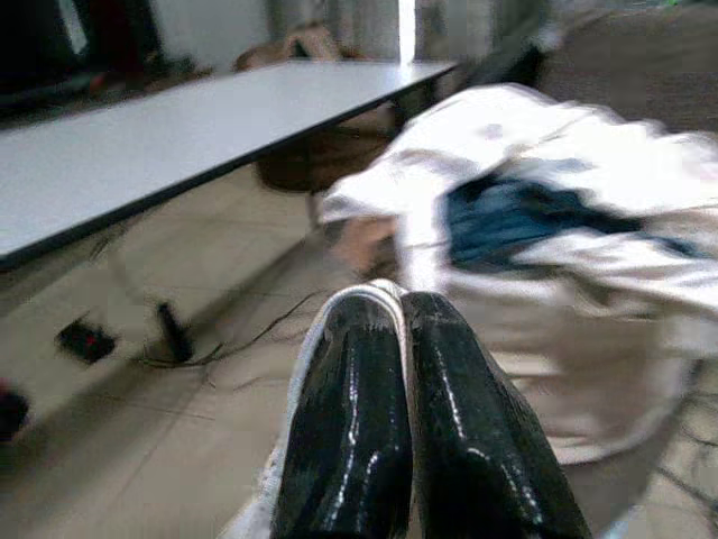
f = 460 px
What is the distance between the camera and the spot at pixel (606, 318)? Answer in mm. approximately 349 mm
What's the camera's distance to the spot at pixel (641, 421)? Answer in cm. approximately 49.0 cm
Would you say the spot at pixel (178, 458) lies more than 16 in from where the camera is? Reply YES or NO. YES
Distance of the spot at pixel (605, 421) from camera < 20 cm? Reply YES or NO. NO
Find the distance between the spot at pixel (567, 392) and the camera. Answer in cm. approximately 45.2 cm
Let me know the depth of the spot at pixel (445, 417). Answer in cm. approximately 6.1 cm
